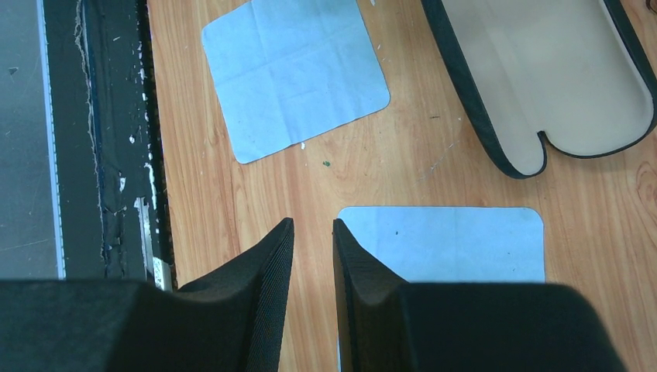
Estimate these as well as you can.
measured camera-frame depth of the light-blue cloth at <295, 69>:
0.28 m
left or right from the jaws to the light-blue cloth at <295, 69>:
left
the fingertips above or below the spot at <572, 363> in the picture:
above
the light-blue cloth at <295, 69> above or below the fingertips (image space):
above
